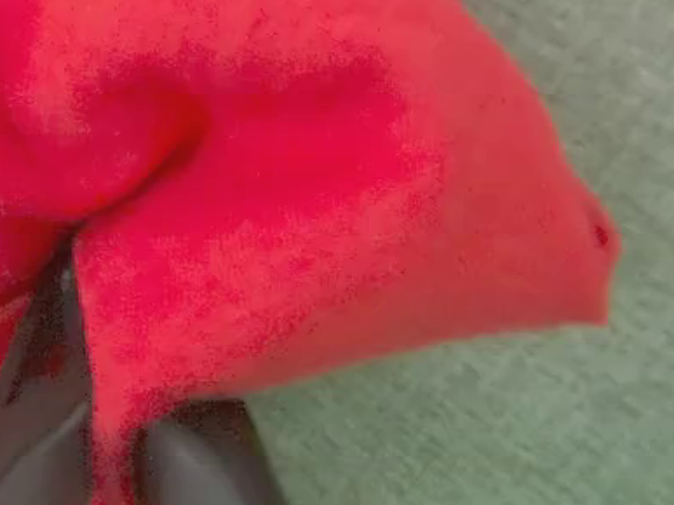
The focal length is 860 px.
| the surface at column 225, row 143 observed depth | 8.8 cm |
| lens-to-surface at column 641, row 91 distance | 9.8 cm |
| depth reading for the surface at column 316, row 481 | 11.0 cm |
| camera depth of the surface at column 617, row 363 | 10.5 cm |
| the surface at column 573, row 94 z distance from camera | 9.8 cm |
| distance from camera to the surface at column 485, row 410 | 10.7 cm |
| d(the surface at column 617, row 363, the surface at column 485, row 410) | 1.5 cm |
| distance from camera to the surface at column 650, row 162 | 10.0 cm |
